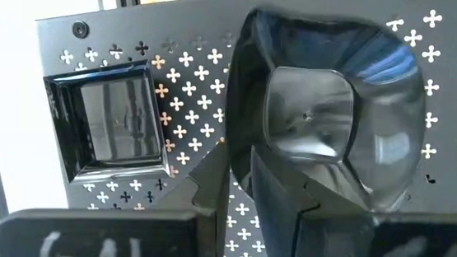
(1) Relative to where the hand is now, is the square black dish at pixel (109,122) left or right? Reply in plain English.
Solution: For alignment with the square black dish at pixel (109,122), the direction of travel is left.
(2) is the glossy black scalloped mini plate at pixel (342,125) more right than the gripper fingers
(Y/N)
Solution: Y
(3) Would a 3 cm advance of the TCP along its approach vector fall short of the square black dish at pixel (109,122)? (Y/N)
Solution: Y
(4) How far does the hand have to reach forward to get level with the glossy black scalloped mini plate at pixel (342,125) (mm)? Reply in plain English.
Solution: Only counting the approach direction, the glossy black scalloped mini plate at pixel (342,125) is forward of the fingertip plane by 29 mm.
